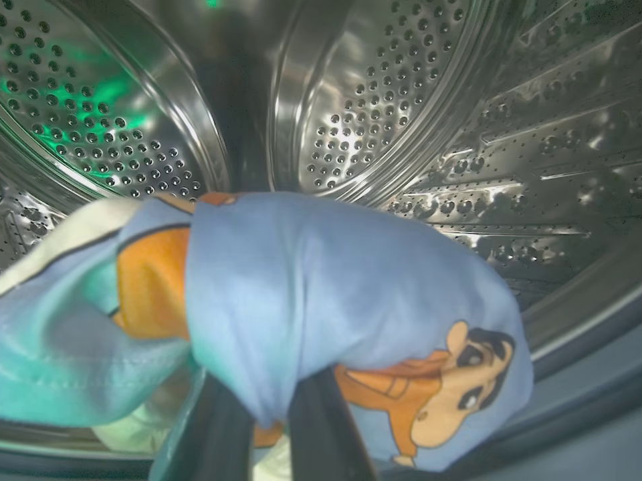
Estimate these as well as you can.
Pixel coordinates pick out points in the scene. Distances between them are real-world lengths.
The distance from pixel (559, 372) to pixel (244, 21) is 284 millimetres.
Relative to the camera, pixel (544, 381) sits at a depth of 142 millimetres.
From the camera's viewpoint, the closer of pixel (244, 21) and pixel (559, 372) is pixel (559, 372).
